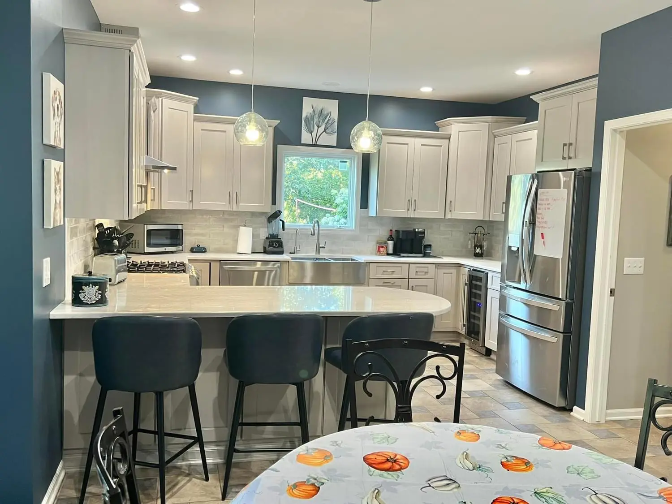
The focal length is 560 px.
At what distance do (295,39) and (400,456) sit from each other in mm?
3551

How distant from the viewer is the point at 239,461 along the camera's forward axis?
3.18 metres

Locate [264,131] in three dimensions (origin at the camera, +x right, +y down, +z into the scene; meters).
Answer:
(-0.46, -0.78, 3.65)

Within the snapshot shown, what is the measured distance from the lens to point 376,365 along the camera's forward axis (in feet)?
9.16

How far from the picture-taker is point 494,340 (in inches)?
217

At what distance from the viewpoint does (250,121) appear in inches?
140

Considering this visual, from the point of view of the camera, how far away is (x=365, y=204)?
6.59m

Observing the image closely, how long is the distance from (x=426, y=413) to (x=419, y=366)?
79.2 inches

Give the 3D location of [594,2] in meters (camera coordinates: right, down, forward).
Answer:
(1.57, -1.51, 3.42)

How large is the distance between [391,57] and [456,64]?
61 centimetres

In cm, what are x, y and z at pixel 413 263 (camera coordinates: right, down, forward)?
(83, 12, 603)

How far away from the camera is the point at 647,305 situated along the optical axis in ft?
13.3

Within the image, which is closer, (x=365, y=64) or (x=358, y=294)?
(x=358, y=294)

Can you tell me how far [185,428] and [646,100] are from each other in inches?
136

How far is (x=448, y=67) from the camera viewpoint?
5.10 meters

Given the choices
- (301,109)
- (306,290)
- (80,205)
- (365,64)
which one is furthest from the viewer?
(301,109)

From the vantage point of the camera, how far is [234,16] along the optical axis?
154 inches

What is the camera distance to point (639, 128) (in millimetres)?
3781

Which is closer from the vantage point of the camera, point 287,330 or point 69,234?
point 287,330

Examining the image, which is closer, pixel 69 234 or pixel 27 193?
pixel 27 193

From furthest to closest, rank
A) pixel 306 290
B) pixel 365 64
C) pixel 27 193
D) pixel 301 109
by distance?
pixel 301 109
pixel 365 64
pixel 306 290
pixel 27 193

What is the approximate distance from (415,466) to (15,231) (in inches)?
72.6

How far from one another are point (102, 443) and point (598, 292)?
359 cm
